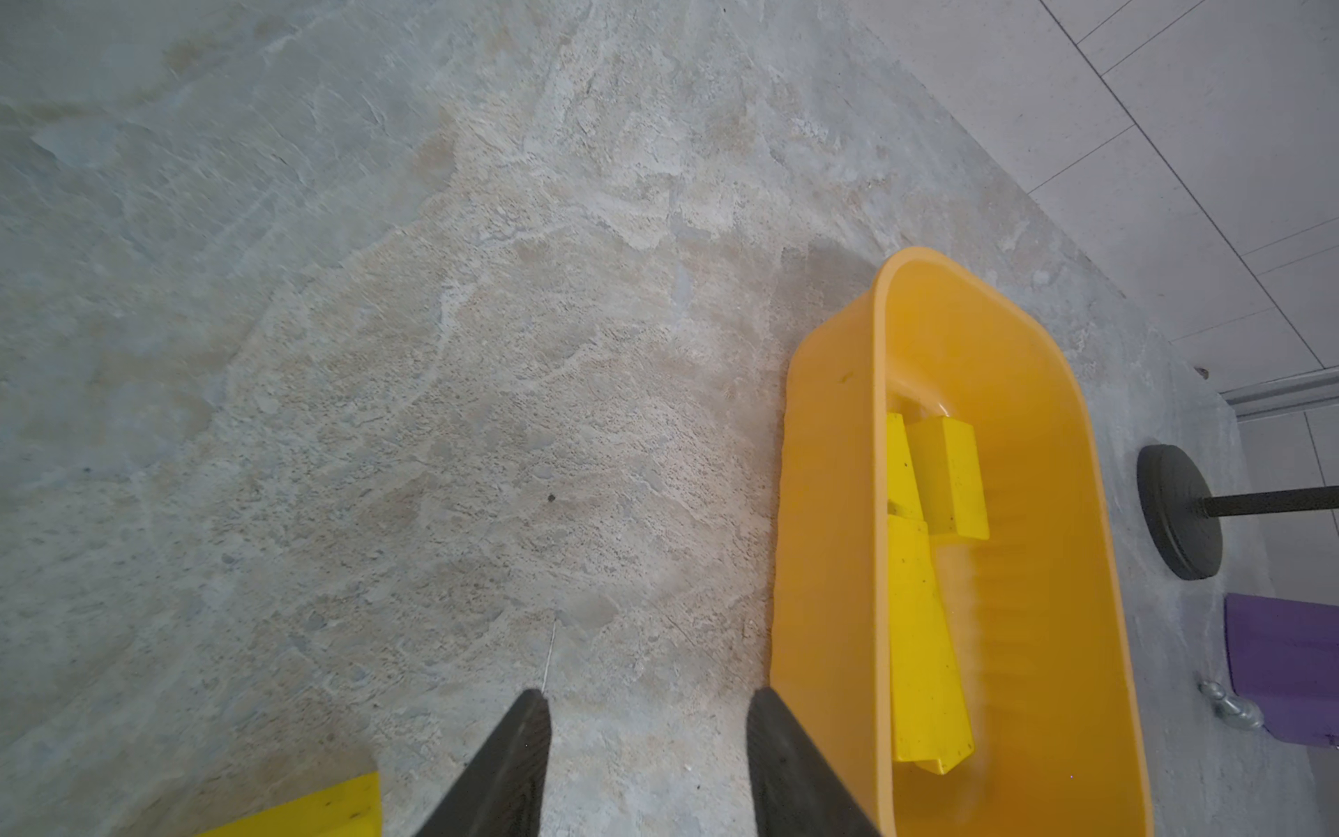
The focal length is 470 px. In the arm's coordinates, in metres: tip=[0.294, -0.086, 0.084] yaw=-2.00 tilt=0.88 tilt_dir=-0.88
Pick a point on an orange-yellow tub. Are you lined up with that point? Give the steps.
Orange-yellow tub: at (932, 347)
Spot straight below the gripper: (550, 659)
Error right in the image: about 0.192 m
Error up in the image: about 0.137 m
Image right, in the arm's axes = (cos(yaw), sin(yaw)) = (cos(-2.00), sin(-2.00)) = (-0.416, -0.909)
Image up, in the arm's axes = (-sin(yaw), cos(yaw)) = (0.909, -0.416)
Move = error right * image right + error up * image up = 0.192 * (-0.416, -0.909) + 0.137 * (0.909, -0.416) = (0.045, -0.232) m
Goal = tip + move = (0.294, -0.086) + (0.045, -0.232) = (0.339, -0.318) m
Distance to move = sqrt(0.045^2 + (-0.232)^2) = 0.236 m
Lined up (within 0.02 m)? 0.236 >= 0.02, so no
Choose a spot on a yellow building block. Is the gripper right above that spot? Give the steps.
Yellow building block: at (932, 727)
Spot straight below the gripper: (550, 659)
Error right in the image: about 0.163 m
Error up in the image: about -0.033 m
Image right, in the arm's axes = (cos(yaw), sin(yaw)) = (cos(-2.00), sin(-2.00)) = (-0.416, -0.909)
Image up, in the arm's axes = (-sin(yaw), cos(yaw)) = (0.909, -0.416)
Move = error right * image right + error up * image up = 0.163 * (-0.416, -0.909) + (-0.033) * (0.909, -0.416) = (-0.098, -0.134) m
Goal = tip + move = (0.294, -0.086) + (-0.098, -0.134) = (0.196, -0.220) m
Distance to move = sqrt((-0.098)^2 + (-0.134)^2) = 0.166 m
Lined up (within 0.02 m)? 0.166 >= 0.02, so no
